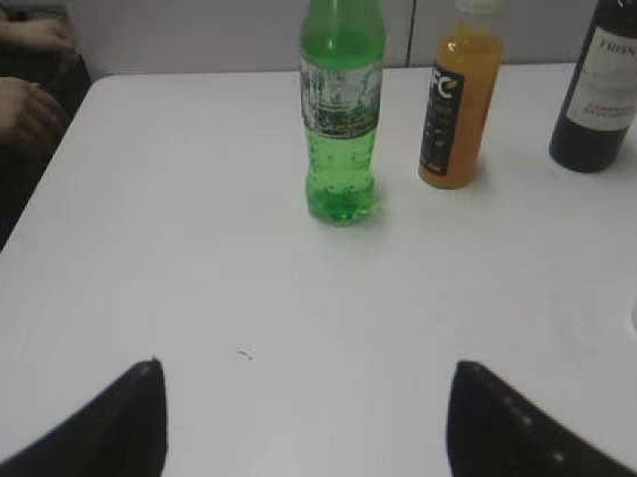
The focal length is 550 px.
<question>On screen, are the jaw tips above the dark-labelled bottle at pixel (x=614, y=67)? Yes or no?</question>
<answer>no</answer>
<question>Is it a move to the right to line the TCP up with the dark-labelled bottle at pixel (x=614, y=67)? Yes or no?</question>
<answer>yes</answer>
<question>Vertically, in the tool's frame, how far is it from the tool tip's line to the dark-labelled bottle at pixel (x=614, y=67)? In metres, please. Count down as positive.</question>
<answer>-0.058</answer>
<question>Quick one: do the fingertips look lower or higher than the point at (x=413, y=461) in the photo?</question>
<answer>higher</answer>
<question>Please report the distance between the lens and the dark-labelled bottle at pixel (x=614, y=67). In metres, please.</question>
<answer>0.425</answer>
